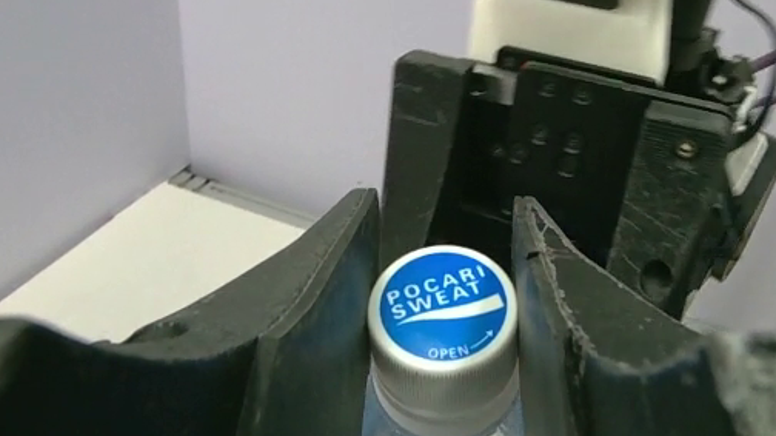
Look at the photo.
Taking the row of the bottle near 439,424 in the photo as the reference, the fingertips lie above it.
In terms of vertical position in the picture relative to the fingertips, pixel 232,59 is further up.
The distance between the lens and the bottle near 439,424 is 0.121 m.
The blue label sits 0.027 m from the gripper's fingertips.
